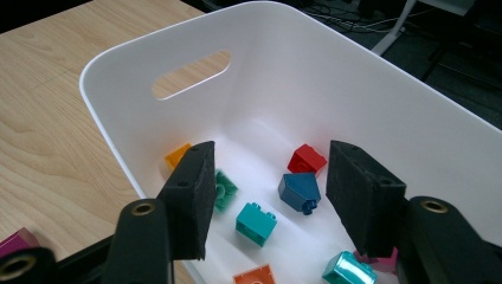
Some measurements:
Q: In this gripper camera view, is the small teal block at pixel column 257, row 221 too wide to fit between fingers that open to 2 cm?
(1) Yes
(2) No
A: (1)
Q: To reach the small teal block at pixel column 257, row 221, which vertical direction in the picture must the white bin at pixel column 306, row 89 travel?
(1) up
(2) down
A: (2)
